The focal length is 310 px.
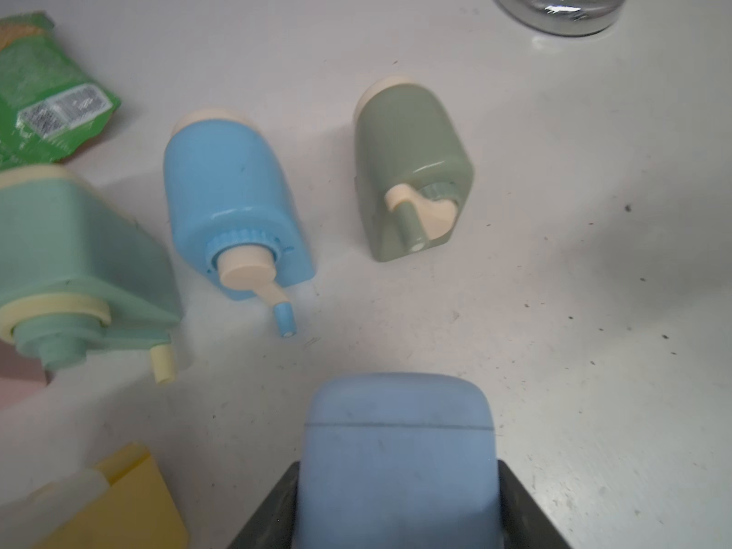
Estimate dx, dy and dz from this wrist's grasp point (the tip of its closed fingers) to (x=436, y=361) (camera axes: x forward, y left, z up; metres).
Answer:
(0.109, -0.043, 0.001)

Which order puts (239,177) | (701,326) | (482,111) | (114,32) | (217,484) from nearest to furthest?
1. (239,177)
2. (217,484)
3. (701,326)
4. (482,111)
5. (114,32)

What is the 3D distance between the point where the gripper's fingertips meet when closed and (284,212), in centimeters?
11.4

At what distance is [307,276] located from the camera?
0.216 meters

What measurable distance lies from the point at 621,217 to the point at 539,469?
19.9cm

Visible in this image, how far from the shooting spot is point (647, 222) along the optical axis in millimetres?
244

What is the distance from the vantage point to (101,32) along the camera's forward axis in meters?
0.314

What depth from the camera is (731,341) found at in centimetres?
20.8

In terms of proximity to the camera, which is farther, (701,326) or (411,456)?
(701,326)

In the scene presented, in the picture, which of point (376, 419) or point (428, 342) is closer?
point (376, 419)

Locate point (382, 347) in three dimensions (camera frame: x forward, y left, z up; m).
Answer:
(0.204, -0.012, -0.047)

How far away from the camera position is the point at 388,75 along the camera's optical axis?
30.2 centimetres

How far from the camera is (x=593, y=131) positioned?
0.920ft

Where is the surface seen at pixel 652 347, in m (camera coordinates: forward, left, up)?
(0.206, -0.204, -0.048)

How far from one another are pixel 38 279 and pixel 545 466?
270 millimetres

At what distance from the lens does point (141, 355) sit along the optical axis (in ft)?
0.656

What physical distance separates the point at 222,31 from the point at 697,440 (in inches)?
19.60

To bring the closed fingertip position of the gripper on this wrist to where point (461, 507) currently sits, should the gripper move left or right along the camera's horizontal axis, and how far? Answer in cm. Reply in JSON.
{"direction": "right", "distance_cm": 1.9}

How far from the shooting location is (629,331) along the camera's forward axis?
0.210 metres

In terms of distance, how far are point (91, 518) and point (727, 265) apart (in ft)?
1.369

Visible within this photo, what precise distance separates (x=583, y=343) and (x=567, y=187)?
0.125 meters

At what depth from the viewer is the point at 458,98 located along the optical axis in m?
0.293

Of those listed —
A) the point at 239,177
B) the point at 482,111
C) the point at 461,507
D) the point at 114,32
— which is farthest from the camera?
the point at 114,32

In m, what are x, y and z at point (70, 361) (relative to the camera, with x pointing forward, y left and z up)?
(0.141, 0.131, -0.037)

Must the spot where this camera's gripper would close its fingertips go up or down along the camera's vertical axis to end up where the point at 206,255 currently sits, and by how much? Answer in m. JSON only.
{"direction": "up", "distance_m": 0.064}

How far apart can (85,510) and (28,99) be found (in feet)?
0.823
